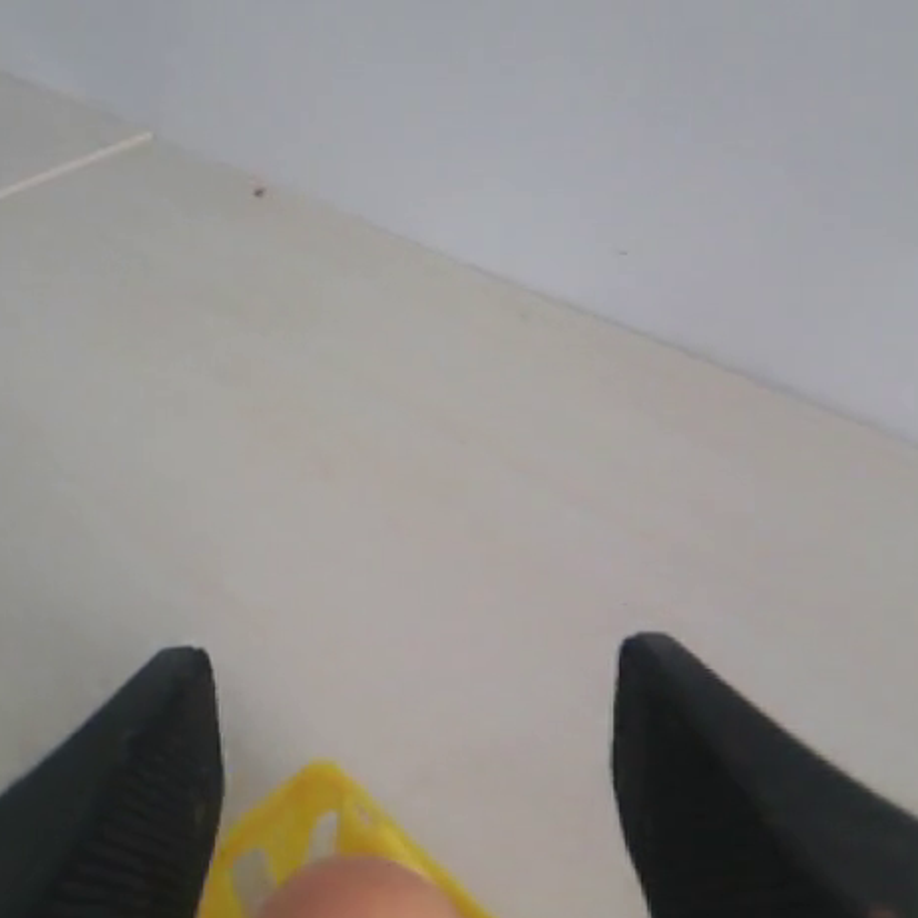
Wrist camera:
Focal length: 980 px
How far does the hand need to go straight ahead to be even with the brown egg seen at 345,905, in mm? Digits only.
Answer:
40
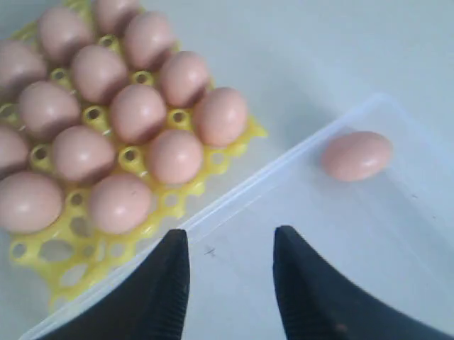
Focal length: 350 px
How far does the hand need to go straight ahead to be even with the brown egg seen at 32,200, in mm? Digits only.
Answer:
118
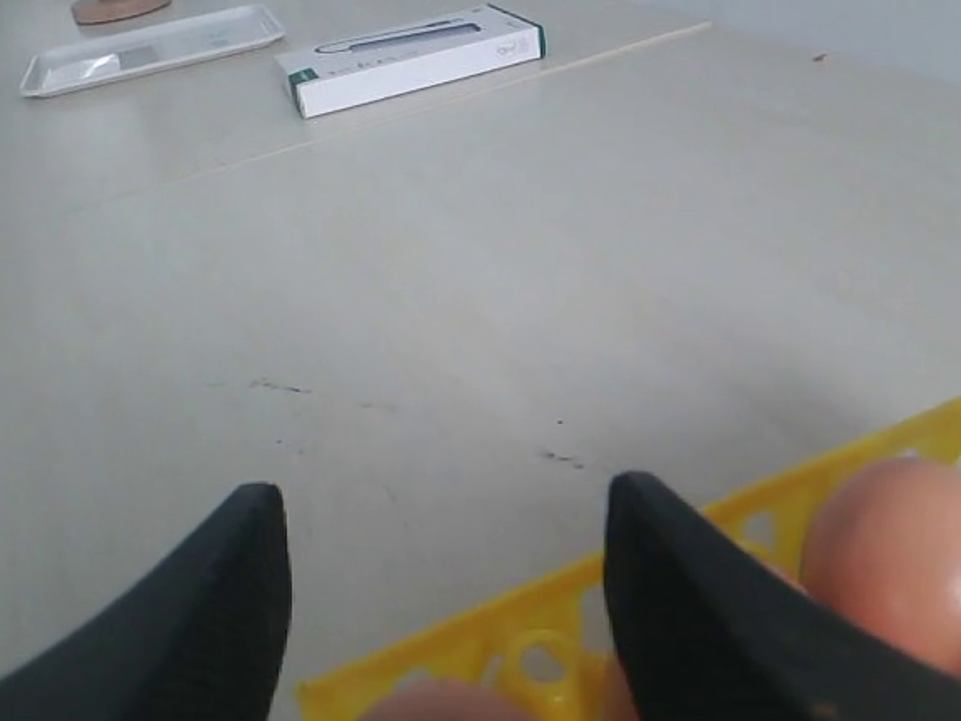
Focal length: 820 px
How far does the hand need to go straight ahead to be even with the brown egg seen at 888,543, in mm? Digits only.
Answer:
20
